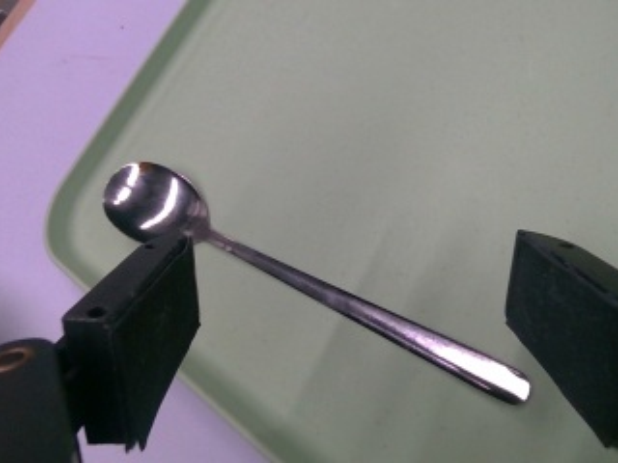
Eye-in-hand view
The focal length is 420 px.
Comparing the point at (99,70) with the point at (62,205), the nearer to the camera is the point at (62,205).
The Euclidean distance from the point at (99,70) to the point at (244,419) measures 23.8 centimetres.
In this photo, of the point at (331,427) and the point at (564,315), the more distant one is the point at (331,427).
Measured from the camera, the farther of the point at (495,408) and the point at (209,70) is the point at (209,70).
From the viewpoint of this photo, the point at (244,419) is 13.8 centimetres away.
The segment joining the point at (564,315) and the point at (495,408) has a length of 5.4 centimetres.
